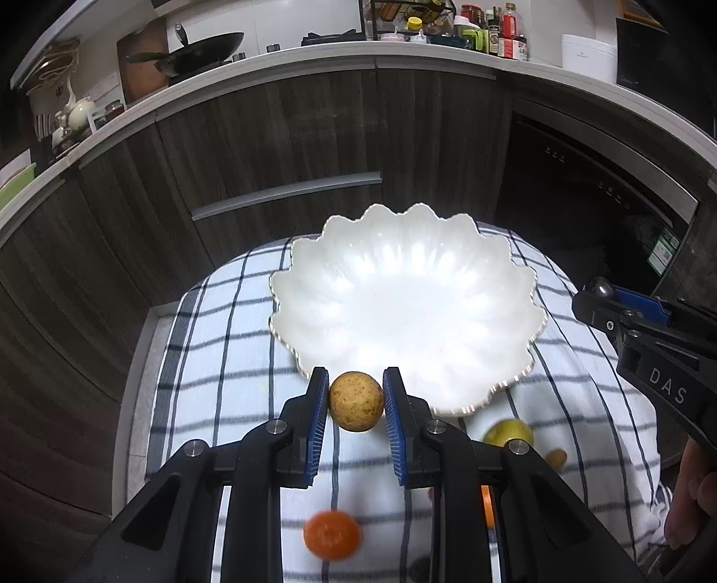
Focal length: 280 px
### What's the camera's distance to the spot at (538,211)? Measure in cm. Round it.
Approx. 61 centimetres

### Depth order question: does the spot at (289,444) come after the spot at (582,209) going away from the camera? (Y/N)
N

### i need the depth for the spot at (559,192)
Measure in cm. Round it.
Approx. 50 centimetres

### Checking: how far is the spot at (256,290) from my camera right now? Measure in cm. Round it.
Approx. 36 centimetres

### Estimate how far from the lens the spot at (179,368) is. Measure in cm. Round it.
Approx. 28 centimetres

